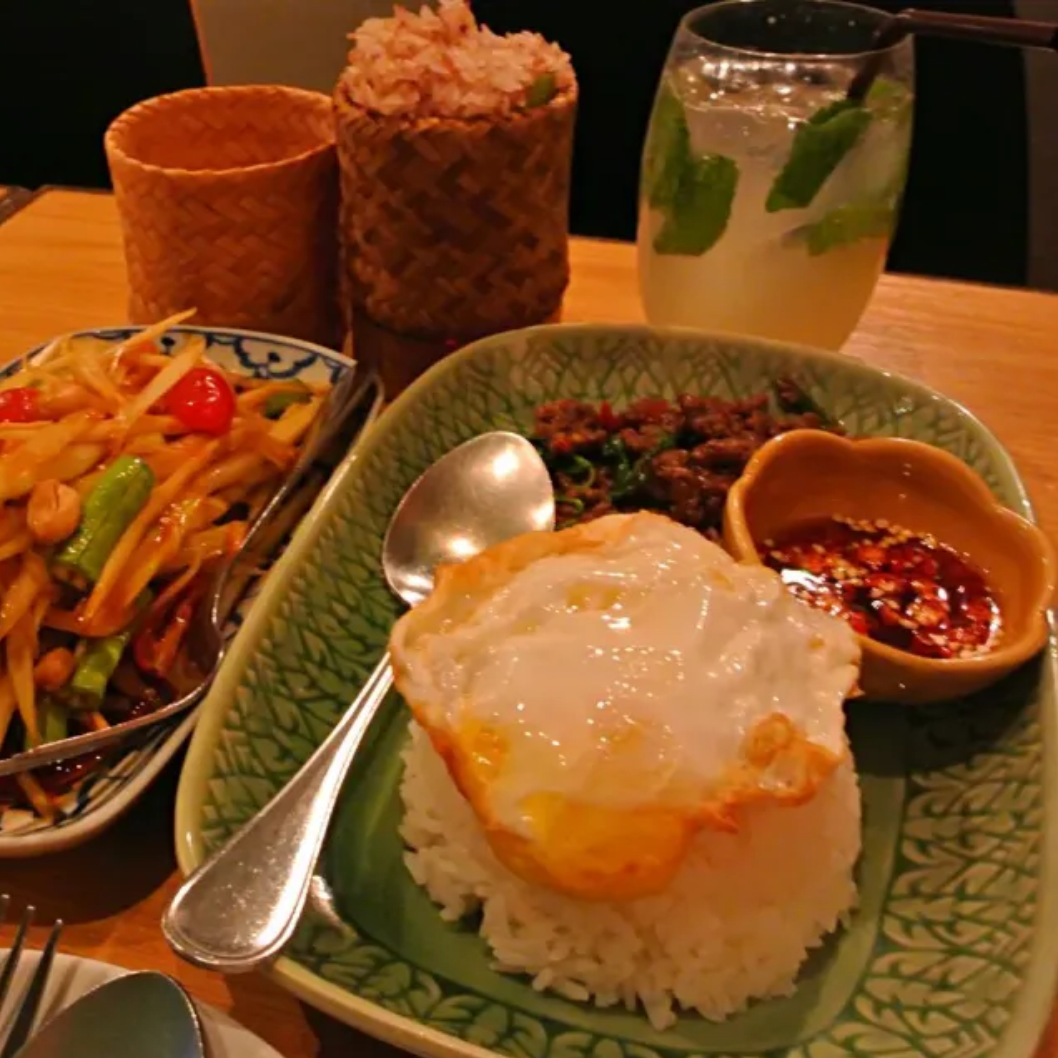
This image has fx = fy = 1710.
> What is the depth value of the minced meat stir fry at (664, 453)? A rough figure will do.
53 centimetres
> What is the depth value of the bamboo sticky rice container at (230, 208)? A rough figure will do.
58 centimetres
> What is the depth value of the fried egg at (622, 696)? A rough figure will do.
39 centimetres
